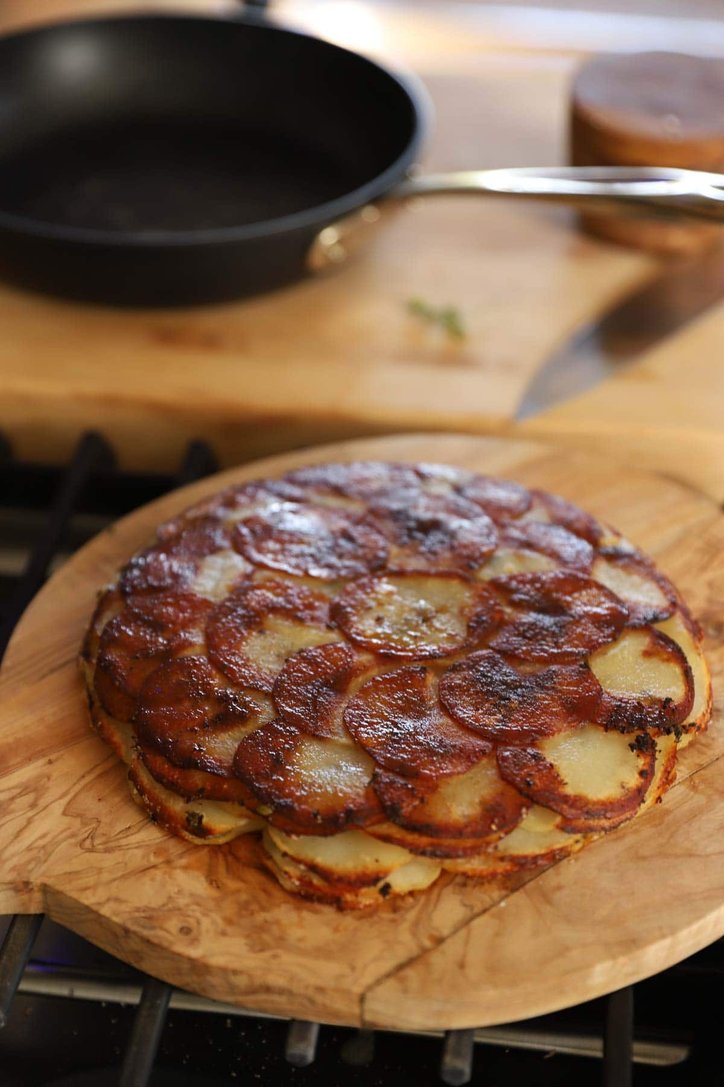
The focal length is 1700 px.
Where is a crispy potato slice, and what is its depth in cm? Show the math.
Position in the image: (346, 891)
Opposite edges: (269, 869), (434, 880)
Size in pixels = √((434 - 269)² + (880 - 869)²) = 165 px
Real size ≈ 4.8 cm
Depth = focal length × real size / size in pixels = 1700 × 4.8 / 165 = 49.5 cm
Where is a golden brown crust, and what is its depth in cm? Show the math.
Position in the image: (393, 675)
Opposite edges: (81, 662), (710, 684)
Size in pixels = √((710 - 81)² + (684 - 662)²) = 629 px
Real size ≈ 19.7 cm
Depth = focal length × real size / size in pixels = 1700 × 19.7 / 629 = 53.2 cm
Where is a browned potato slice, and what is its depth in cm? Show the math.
Position in the image: (415, 614)
Opposite edges: (331, 612), (498, 614)
Size in pixels = √((498 - 331)² + (614 - 612)²) = 167 px
Real size ≈ 5.4 cm
Depth = focal length × real size / size in pixels = 1700 × 5.4 / 167 = 55.0 cm
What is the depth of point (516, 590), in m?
0.559
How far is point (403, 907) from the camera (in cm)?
49.4
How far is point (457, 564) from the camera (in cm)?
56.9
